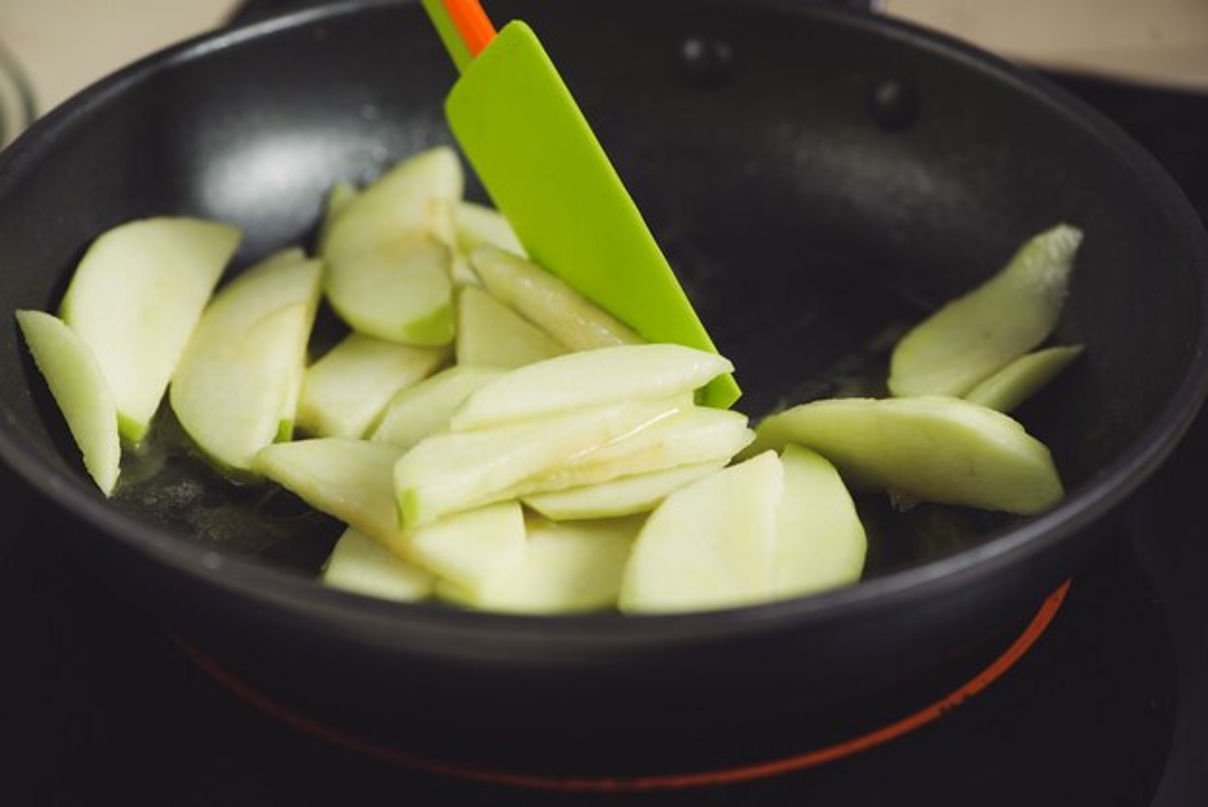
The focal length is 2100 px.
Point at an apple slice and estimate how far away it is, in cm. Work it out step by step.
Location: (923, 450)
Opposite edges: (765, 419), (1058, 477)
Size in pixels = sqrt((1058 - 765)^2 + (477 - 419)^2) = 299 px
Real size ≈ 6.0 cm
Depth = focal length * real size / size in pixels = 2100 * 6.0 / 299 = 42.1 cm
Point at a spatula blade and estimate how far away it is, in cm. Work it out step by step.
Location: (566, 192)
Opposite edges: (473, 60), (716, 404)
Size in pixels = sqrt((716 - 473)^2 + (404 - 60)^2) = 421 px
Real size ≈ 9.0 cm
Depth = focal length * real size / size in pixels = 2100 * 9.0 / 421 = 44.9 cm
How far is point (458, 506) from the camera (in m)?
0.395
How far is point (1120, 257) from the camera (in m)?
0.466
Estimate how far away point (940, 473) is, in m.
0.421
